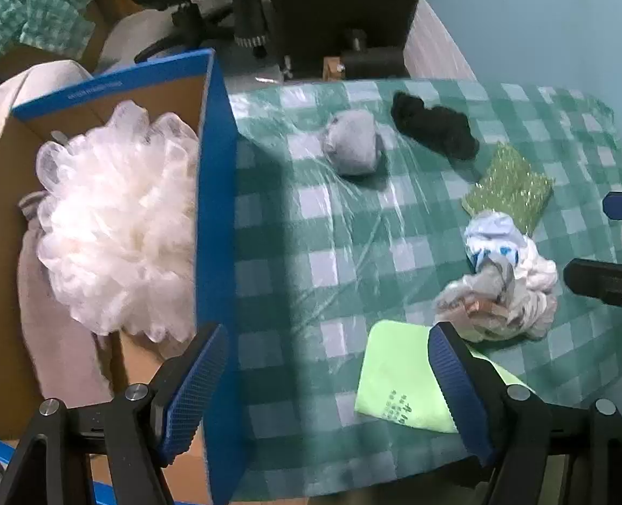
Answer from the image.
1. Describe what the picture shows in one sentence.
A table with a green and white checkered cover holds crumpled gray, black and multicolored bundles, a sparkly green item and a lime green cloth, next to a blue-edged cardboard box containing a white mesh pouf, with black gripper fingers in the foreground.
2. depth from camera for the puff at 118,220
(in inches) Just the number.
6.6
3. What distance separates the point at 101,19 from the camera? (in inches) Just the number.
48.7
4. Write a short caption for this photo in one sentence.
Robot gripper fingers hover over a checkered tablecloth scattered with small soft items beside an open box.
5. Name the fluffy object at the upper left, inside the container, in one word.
Pouf
